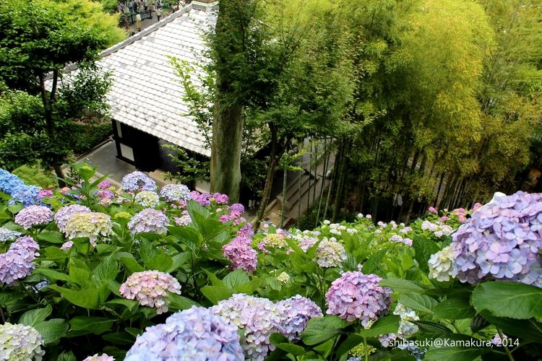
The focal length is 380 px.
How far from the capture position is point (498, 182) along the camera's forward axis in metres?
7.84

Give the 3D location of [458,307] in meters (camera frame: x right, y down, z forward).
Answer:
(0.42, 0.29, 0.86)

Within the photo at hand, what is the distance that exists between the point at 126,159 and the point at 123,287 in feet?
30.3

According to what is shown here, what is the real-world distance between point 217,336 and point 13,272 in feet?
3.12

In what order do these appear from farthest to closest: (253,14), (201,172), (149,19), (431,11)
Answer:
(149,19) > (201,172) > (431,11) > (253,14)

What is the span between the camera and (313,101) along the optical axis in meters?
4.08

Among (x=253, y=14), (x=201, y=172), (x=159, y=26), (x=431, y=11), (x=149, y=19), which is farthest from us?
(x=149, y=19)

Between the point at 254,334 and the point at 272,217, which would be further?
the point at 272,217

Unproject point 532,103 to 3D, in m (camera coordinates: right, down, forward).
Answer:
(4.14, -1.22, 6.11)

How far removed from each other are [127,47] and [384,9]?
703 cm

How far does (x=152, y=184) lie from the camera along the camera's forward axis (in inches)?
94.6

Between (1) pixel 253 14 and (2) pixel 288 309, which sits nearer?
(2) pixel 288 309

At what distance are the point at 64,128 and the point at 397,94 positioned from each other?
5230mm

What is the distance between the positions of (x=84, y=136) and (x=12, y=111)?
1046mm

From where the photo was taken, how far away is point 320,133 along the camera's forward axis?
440 centimetres

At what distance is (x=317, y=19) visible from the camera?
4.50 m

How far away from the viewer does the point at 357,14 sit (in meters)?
5.00

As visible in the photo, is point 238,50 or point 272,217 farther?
point 272,217

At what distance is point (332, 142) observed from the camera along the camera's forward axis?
597 centimetres

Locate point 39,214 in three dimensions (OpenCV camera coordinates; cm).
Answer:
(-105, 15, 175)

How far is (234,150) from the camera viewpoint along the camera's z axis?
5074mm

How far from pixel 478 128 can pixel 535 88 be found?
1.50 m

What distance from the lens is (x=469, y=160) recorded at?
20.6 feet
